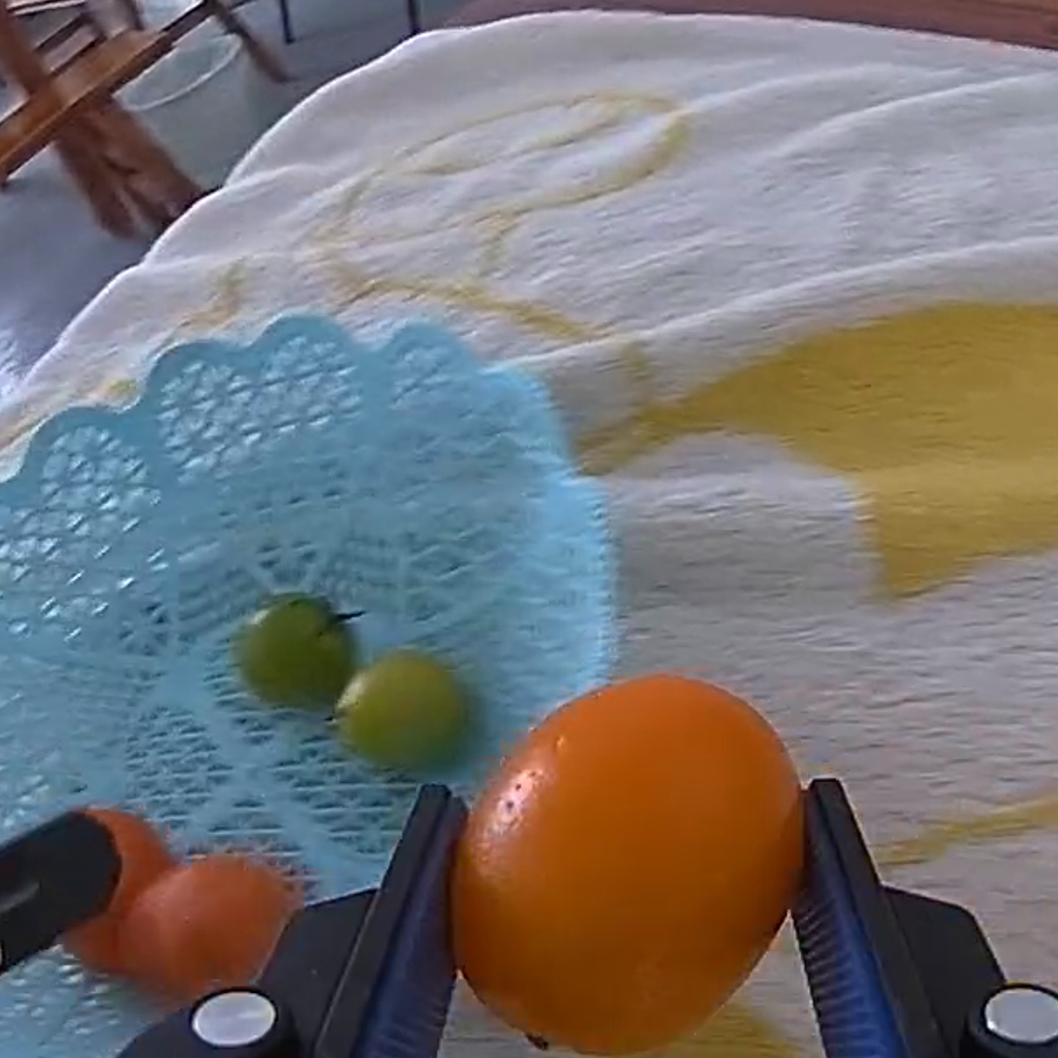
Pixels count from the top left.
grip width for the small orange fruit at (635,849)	3 cm
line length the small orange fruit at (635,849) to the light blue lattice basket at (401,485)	19 cm
